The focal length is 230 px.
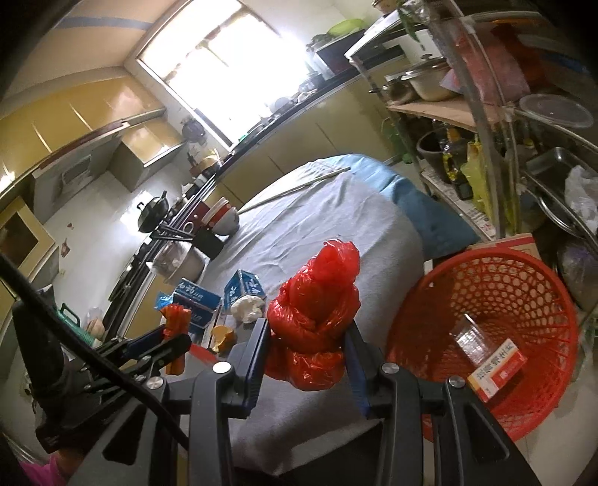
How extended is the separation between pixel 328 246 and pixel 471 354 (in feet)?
0.987

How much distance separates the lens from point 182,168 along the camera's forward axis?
6.789 feet

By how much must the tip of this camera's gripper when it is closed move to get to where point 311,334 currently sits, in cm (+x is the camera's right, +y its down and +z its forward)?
(0.3, -0.4, -2.7)

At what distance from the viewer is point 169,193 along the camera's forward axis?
1875mm

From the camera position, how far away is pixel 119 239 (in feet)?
4.170

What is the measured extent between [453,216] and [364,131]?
127.8cm

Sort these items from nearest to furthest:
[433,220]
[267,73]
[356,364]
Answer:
1. [356,364]
2. [433,220]
3. [267,73]

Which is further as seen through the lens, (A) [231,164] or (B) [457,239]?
(A) [231,164]

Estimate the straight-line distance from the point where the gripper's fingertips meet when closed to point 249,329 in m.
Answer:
0.260

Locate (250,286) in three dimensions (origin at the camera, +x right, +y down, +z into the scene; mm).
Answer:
(-91, 40, 394)

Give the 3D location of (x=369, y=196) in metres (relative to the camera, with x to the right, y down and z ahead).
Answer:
(0.108, -0.109, 0.353)

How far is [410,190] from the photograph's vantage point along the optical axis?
0.343 m

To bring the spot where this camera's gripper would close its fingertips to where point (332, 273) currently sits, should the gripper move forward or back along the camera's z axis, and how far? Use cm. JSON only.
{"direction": "back", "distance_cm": 2.4}

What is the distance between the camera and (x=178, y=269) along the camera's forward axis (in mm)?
667

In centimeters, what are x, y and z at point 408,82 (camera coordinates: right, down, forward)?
(39.8, -68.3, 59.2)

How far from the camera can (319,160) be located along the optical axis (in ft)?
2.253

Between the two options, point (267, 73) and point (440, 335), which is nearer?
point (440, 335)

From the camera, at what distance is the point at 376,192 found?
34.5 centimetres

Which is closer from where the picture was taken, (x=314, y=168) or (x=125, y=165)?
(x=314, y=168)

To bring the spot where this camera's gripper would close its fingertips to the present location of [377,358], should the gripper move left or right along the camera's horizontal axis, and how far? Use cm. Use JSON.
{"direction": "right", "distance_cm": 2.9}

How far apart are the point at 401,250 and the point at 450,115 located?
474 millimetres

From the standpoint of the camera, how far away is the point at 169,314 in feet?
0.601

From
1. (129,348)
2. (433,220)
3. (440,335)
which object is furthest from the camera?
(433,220)

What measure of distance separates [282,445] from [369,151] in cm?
172.8

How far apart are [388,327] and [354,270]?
0.172m

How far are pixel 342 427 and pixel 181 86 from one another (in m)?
2.680

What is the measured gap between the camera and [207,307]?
418 mm
